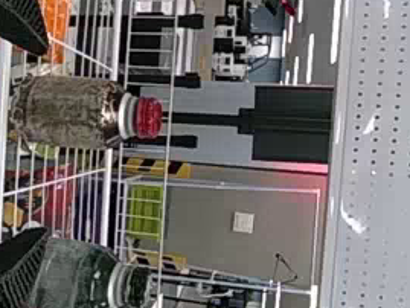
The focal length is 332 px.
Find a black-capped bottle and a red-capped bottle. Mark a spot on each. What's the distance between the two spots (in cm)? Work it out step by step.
Black-capped bottle: at (75, 279), depth ≈ 30.1 cm
Red-capped bottle: at (67, 112), depth ≈ 28.3 cm
Offset across the image ≈ 15.2 cm
Depth offset = 30.1 − 28.3 = 1.8 cm
Distance = √(offset across the image² + depth offset²) = √(15.2² + 1.8²) = 15.3 cm
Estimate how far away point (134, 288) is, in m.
0.307
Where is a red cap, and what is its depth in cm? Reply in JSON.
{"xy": [149, 118], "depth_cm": 29.3}
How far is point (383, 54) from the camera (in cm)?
46.0
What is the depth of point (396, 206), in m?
0.460
